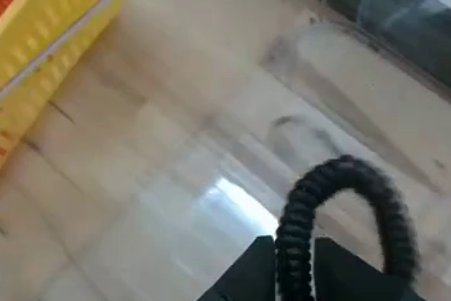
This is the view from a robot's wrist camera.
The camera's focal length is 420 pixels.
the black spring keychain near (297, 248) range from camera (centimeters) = 9.7
